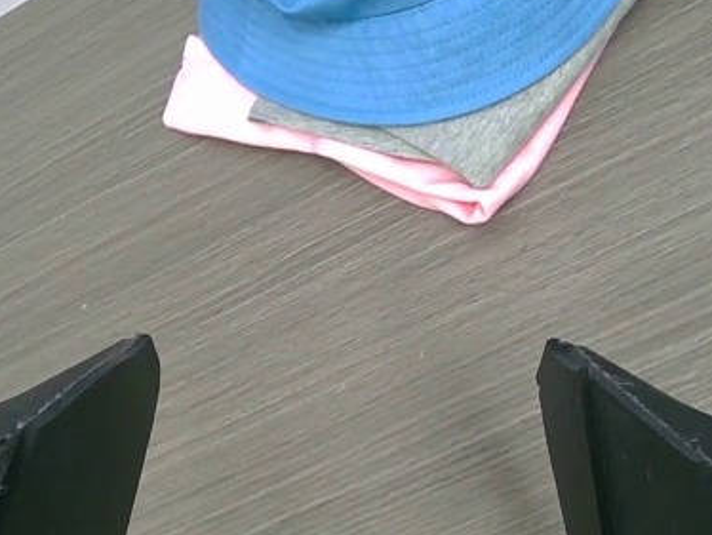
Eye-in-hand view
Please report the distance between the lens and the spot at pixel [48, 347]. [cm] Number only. 40.6
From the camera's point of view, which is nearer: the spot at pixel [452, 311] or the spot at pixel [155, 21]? spot at pixel [452, 311]
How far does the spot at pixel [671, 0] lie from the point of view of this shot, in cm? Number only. 35.6
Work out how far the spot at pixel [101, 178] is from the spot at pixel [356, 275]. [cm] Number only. 18.2
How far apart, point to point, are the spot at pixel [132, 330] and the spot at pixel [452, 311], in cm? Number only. 17.0
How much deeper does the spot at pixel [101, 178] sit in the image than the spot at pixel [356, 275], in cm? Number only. 8.5
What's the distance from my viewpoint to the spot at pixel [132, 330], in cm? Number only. 39.0
